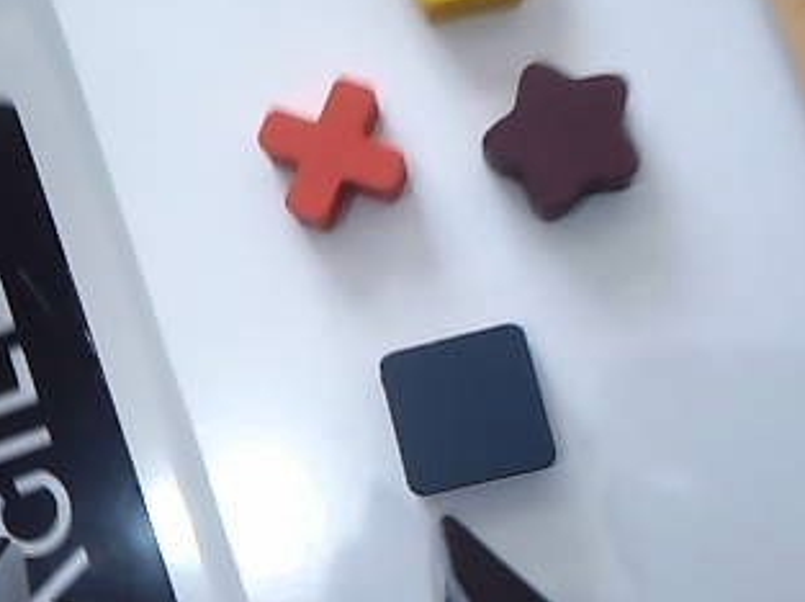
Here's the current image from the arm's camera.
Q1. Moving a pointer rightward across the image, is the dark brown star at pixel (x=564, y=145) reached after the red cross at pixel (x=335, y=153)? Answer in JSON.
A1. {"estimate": "yes"}

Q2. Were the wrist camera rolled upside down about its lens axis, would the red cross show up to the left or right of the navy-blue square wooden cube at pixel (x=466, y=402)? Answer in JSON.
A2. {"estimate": "right"}

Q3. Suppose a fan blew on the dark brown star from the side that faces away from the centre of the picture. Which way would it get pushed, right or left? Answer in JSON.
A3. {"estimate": "left"}

